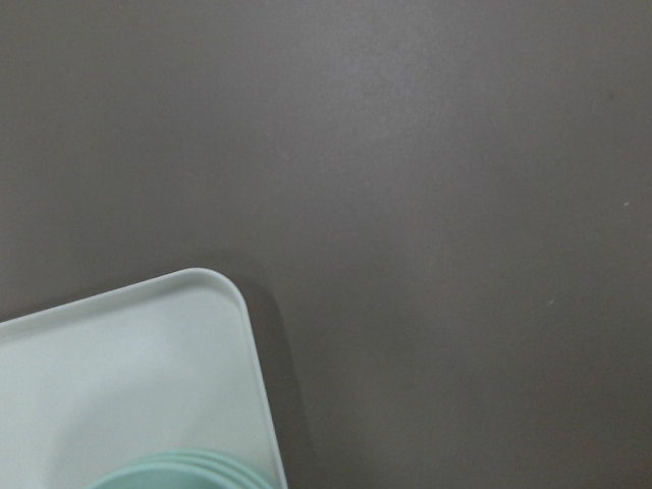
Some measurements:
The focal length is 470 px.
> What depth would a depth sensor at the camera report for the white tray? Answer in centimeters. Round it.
30 centimeters
